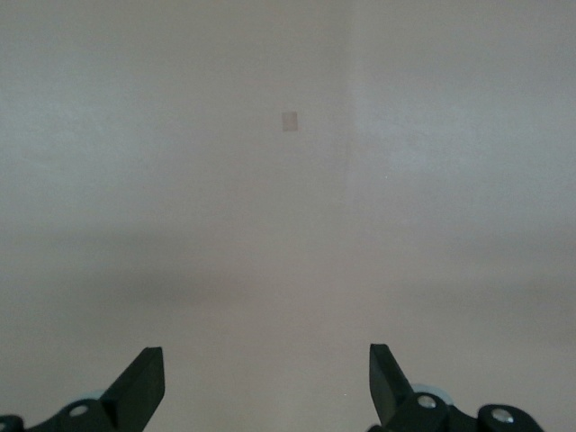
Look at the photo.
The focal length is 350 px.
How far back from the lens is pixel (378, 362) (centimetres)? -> It's 13.3 cm away.
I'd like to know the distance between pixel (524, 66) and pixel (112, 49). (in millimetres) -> Estimated: 644 mm.
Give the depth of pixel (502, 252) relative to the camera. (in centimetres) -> Roughly 58.7 cm.
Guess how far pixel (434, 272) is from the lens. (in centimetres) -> 58.6 cm or so.
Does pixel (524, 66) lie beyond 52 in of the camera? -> No
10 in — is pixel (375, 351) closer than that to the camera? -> Yes
